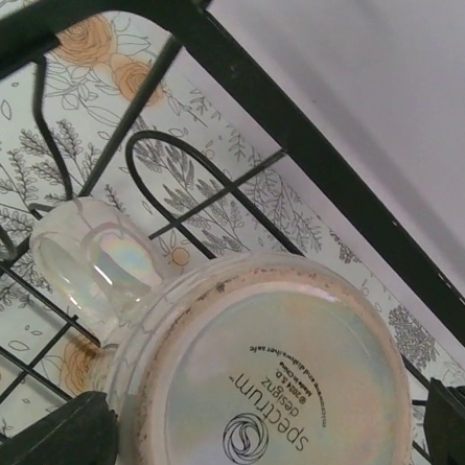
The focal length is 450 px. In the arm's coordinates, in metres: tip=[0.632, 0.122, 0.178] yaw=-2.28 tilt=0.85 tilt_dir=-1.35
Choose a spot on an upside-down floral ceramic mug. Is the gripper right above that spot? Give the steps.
Upside-down floral ceramic mug: pixel (265, 387)
Where the gripper would land: (238, 405)
Error right in the picture ≈ 0.007 m
Error up in the picture ≈ 0.004 m
Picture right, in the arm's axes = (cos(yaw), sin(yaw)) = (cos(-2.28), sin(-2.28)) = (-0.651, -0.759)
Picture up, in the arm's axes = (-sin(yaw), cos(yaw)) = (0.759, -0.651)
Move = error right * picture right + error up * picture up = 0.007 * (-0.651, -0.759) + 0.004 * (0.759, -0.651) = (-0.002, -0.008) m
New position = tip + move = (0.632, 0.122) + (-0.002, -0.008) = (0.630, 0.114) m
Distance to move = sqrt((-0.002)^2 + (-0.008)^2) = 0.008 m
Lined up (within 0.02 m)? 0.008 < 0.02, so yes
